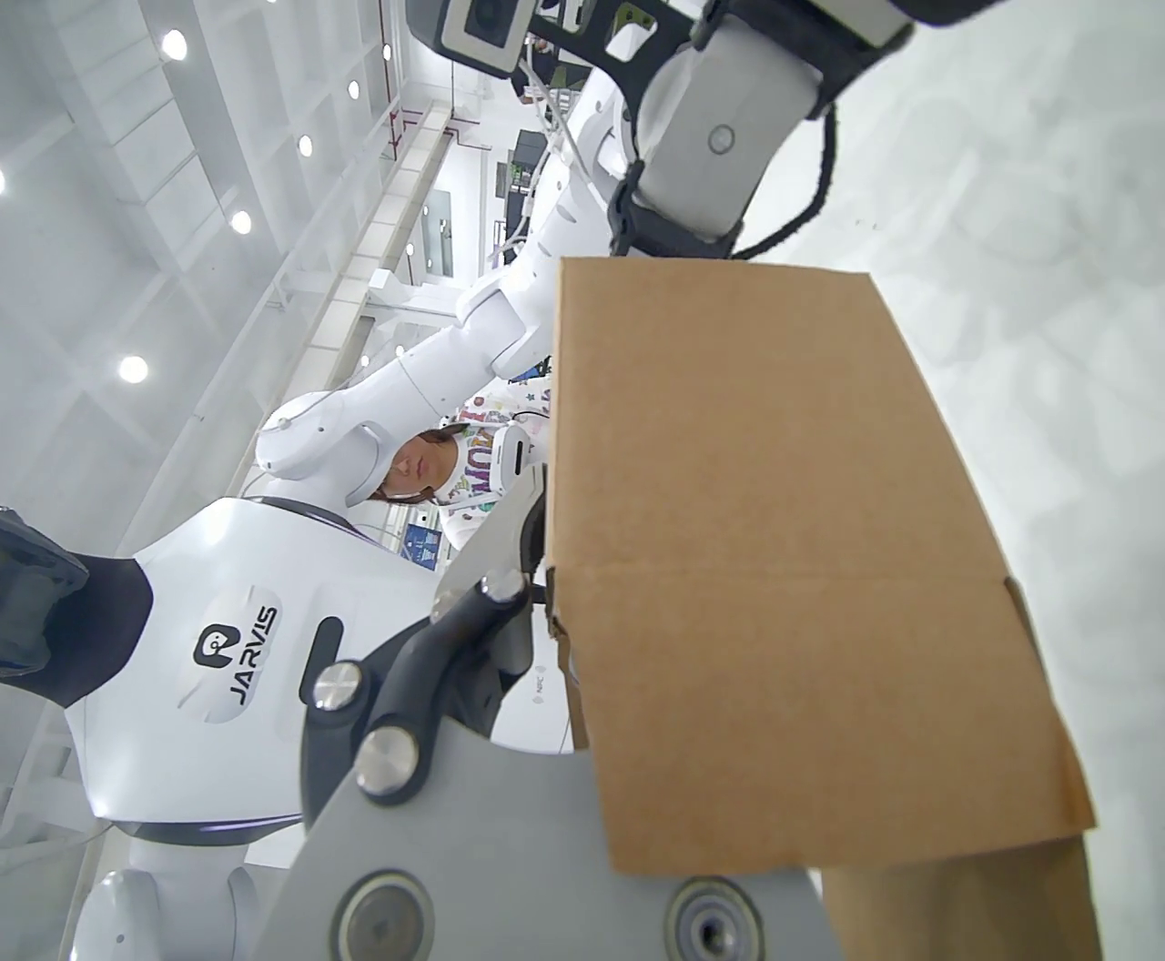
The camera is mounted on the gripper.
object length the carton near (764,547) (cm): 11.2
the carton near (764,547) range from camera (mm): 66
